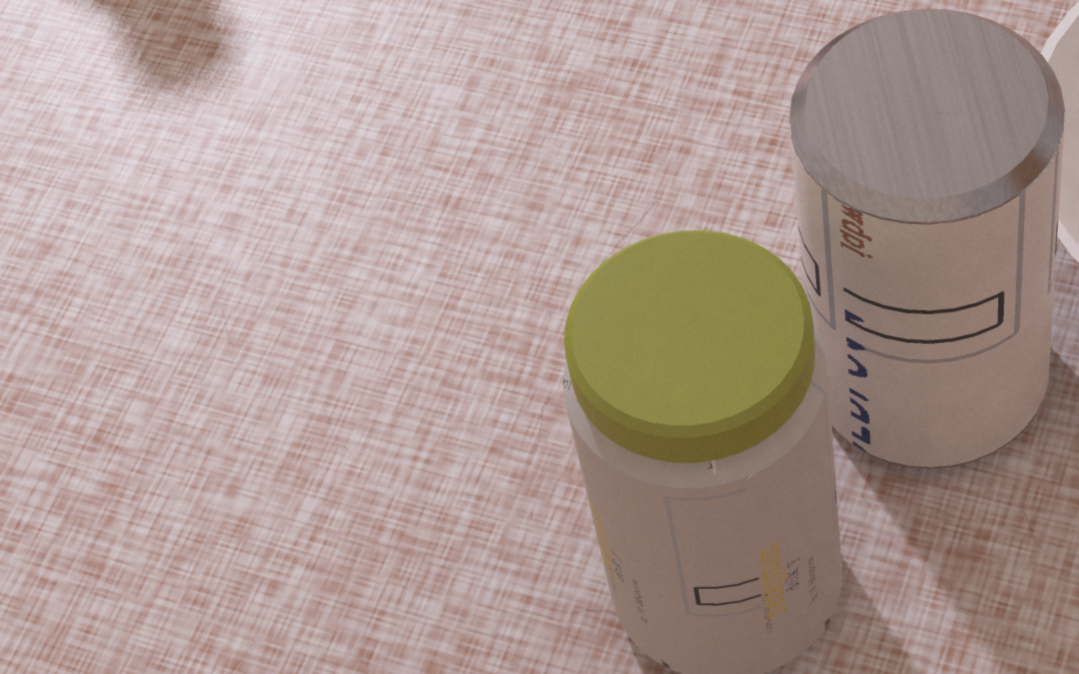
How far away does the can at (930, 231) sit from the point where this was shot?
593 mm.
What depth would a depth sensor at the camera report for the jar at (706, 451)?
564 mm.
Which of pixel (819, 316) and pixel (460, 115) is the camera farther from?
Pixel (460, 115).
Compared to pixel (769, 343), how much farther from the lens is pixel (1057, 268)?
152 mm.
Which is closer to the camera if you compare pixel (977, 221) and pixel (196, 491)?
Pixel (977, 221).
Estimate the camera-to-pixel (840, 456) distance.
694 mm.
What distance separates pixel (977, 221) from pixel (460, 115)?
232 mm.
